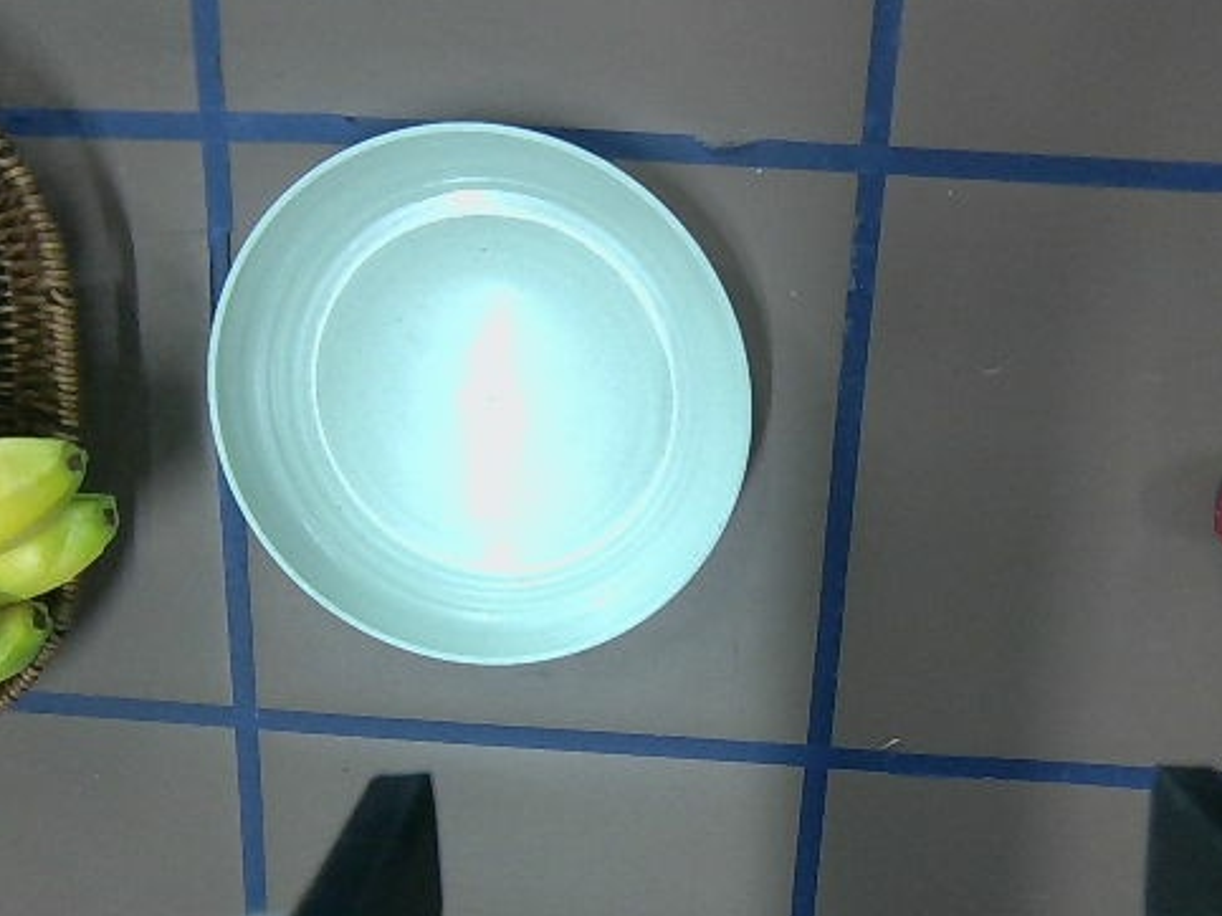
Give your best guess for how wide the plate is. I need it in inches. Just the number.
7.8
